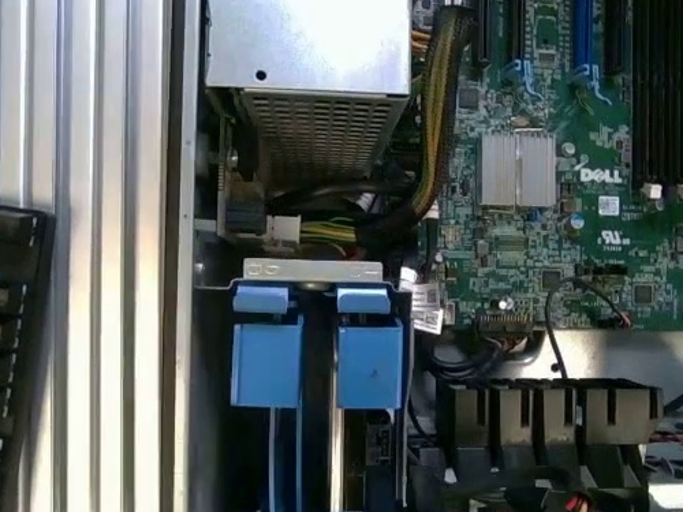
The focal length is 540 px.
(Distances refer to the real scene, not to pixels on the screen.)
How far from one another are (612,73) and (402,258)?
0.178 meters

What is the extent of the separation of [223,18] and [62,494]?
0.959 ft

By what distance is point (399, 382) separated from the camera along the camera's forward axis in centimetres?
17.0

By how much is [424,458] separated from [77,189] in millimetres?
250

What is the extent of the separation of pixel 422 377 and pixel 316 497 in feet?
0.396

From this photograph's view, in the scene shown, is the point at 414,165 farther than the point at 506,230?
No

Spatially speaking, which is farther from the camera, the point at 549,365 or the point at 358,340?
the point at 549,365

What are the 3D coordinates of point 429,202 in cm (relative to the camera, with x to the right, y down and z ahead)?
(4.0, -2.4, 24.1)

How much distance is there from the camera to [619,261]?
1.028 feet

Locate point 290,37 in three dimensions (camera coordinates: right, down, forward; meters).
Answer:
(-0.015, -0.066, 0.164)

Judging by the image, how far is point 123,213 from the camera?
325 millimetres

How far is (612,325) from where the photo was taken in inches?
11.93

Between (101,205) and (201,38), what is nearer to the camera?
(201,38)

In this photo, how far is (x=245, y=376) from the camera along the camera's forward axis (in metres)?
0.168

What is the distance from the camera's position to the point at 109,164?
1.069ft

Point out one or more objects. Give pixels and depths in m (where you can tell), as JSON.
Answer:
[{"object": "cables", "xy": [433, 120]}, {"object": "disk", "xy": [370, 366], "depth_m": 0.169}]

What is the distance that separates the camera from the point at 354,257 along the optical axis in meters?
0.254

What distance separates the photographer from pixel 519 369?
318 millimetres
